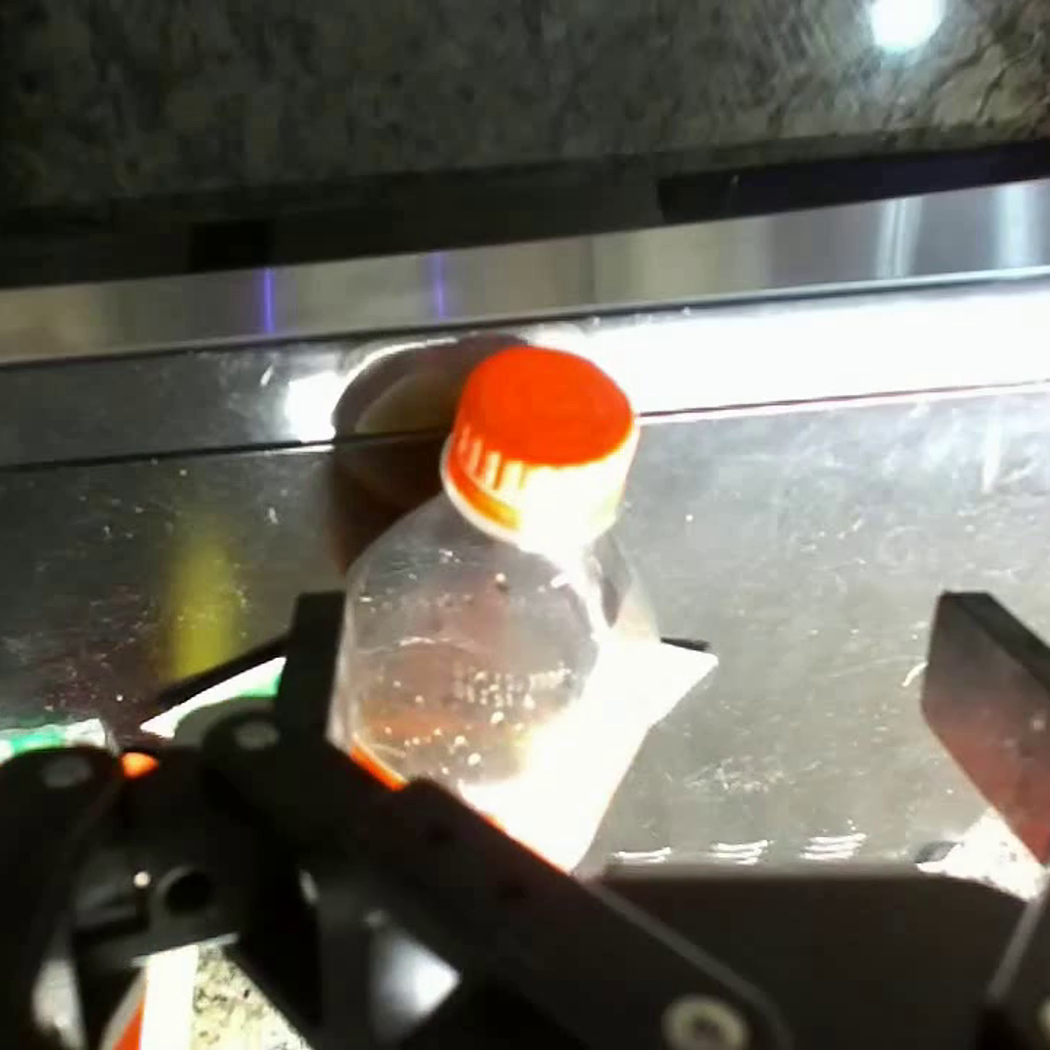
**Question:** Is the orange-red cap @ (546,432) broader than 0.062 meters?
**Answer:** no

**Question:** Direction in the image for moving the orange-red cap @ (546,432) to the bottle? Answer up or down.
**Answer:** down

